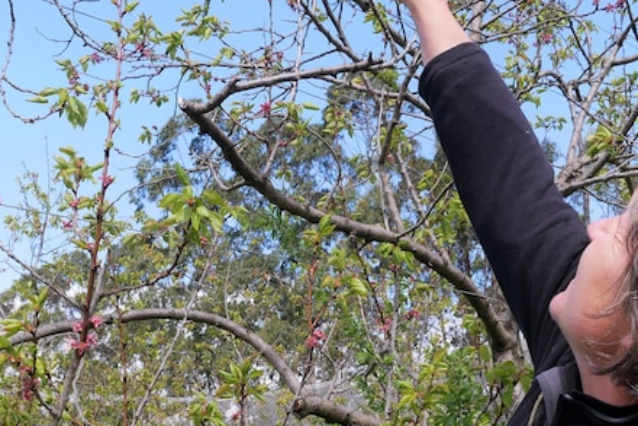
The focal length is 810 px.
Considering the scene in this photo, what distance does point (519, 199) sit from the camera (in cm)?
133

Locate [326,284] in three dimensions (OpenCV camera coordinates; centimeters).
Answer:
(3, 24, 268)

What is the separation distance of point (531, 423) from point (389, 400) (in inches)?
96.1

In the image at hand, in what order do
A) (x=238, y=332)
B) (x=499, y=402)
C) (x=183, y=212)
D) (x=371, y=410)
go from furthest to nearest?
(x=371, y=410)
(x=238, y=332)
(x=499, y=402)
(x=183, y=212)

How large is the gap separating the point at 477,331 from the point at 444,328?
54.7 inches

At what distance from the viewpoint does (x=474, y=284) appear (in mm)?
3616

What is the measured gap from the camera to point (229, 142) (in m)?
2.60

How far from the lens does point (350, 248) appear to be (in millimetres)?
3761

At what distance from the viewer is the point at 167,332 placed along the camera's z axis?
547cm

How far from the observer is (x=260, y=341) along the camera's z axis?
330cm

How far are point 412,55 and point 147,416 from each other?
379cm

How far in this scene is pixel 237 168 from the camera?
112 inches

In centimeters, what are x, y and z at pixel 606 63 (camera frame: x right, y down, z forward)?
(143, -75, 407)

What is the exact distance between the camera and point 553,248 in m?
1.26

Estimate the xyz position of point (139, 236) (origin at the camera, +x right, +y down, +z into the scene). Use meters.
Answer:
(-0.46, 0.06, 2.08)

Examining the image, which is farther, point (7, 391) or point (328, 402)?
point (7, 391)

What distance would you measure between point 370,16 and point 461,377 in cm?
141

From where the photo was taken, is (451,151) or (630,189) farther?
(630,189)

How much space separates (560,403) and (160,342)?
15.5 ft

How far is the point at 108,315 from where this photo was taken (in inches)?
97.3

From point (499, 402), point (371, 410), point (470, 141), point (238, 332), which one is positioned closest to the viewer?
point (470, 141)

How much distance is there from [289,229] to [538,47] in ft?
5.22
